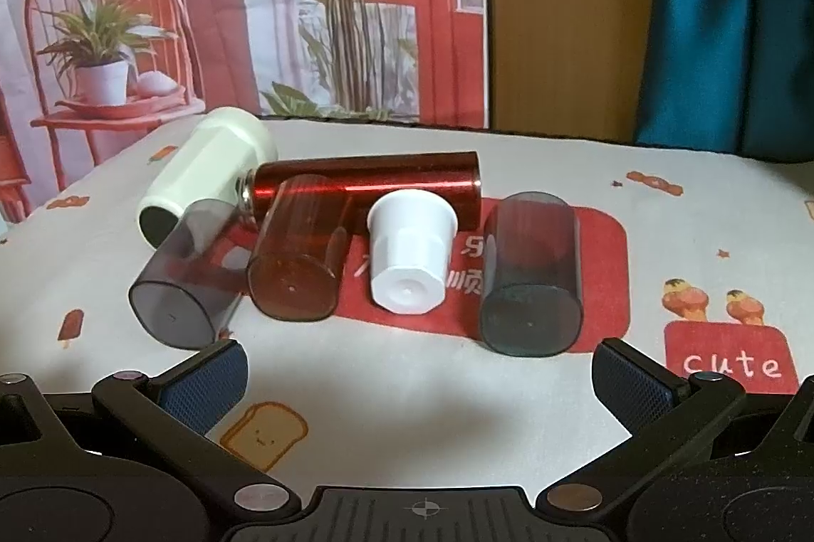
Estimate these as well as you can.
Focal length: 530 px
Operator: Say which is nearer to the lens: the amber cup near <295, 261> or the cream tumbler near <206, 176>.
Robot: the amber cup
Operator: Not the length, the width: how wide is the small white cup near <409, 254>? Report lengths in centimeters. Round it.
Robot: approx. 5 centimeters
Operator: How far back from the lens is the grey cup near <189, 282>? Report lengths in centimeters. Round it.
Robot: approx. 31 centimeters
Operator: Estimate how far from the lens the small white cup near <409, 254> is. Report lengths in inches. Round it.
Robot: approx. 13 inches
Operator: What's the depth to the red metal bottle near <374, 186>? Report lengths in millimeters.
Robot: approx. 408 millimeters
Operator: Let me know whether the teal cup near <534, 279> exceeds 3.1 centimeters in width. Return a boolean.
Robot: true
